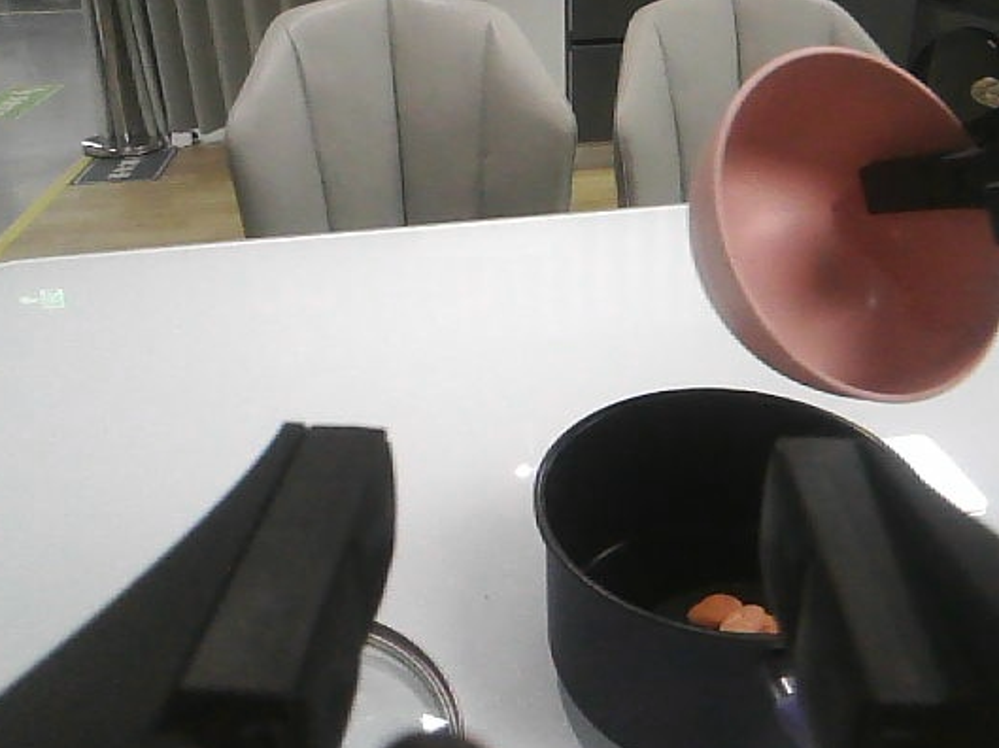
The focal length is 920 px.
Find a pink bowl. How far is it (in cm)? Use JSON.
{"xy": [856, 303], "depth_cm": 37.8}
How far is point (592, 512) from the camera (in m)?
0.46
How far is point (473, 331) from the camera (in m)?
0.72
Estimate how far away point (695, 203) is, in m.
0.33
